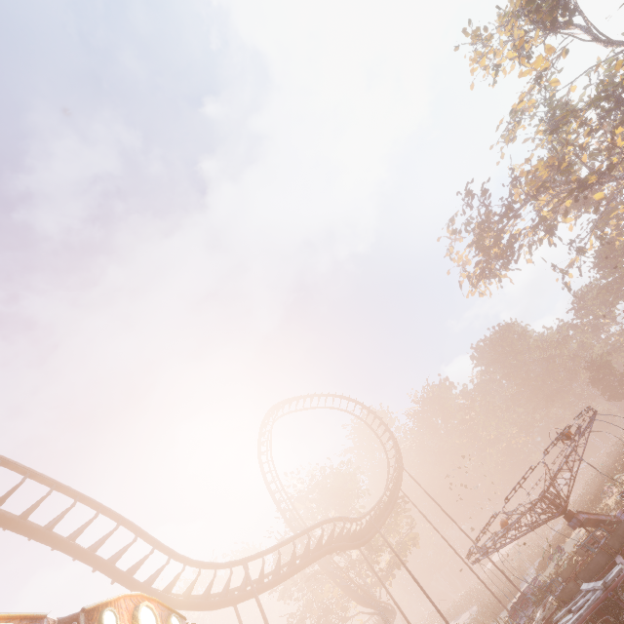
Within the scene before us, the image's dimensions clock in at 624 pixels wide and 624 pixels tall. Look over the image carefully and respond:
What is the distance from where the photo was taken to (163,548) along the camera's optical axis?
41.8 feet

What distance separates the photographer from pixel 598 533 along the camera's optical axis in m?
17.4

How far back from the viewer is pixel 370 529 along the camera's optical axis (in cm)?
2144

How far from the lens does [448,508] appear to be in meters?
63.3

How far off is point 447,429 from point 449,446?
9.51 m

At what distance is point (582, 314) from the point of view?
63906mm

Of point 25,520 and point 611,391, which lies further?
point 611,391

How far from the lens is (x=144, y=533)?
1247 centimetres

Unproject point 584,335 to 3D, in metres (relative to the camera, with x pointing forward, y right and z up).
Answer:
(64.94, 56.72, -4.97)

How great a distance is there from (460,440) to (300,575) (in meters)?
51.3

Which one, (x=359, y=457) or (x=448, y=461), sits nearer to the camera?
(x=448, y=461)

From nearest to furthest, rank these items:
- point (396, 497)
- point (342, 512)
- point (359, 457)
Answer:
1. point (396, 497)
2. point (342, 512)
3. point (359, 457)

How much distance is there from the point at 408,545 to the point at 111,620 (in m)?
38.9

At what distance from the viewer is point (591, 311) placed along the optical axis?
62.8m

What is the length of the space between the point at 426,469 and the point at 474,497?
12102mm

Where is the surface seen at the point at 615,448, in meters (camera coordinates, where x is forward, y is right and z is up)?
(45.12, 43.93, -19.67)

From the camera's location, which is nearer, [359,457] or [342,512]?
[342,512]

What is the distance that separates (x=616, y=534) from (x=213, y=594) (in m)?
17.1

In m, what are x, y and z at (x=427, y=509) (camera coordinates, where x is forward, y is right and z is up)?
(71.25, 26.38, -45.09)

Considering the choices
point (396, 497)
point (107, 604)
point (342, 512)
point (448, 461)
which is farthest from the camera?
point (448, 461)

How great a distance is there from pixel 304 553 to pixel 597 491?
102 ft

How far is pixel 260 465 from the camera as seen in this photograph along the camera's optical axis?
28.3 meters

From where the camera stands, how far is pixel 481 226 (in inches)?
1297
